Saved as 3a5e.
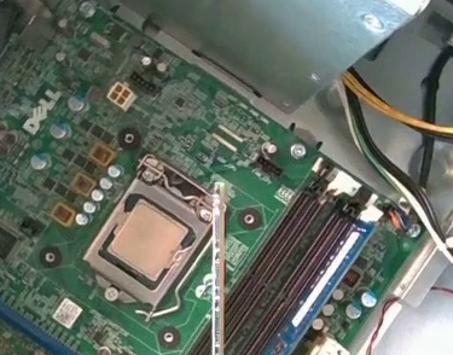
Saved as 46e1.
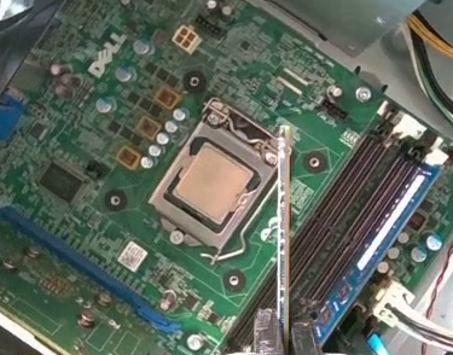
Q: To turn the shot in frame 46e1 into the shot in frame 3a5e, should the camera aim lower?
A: No
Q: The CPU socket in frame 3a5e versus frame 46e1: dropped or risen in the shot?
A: Dropped
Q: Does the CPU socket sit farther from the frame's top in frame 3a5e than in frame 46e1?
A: Yes
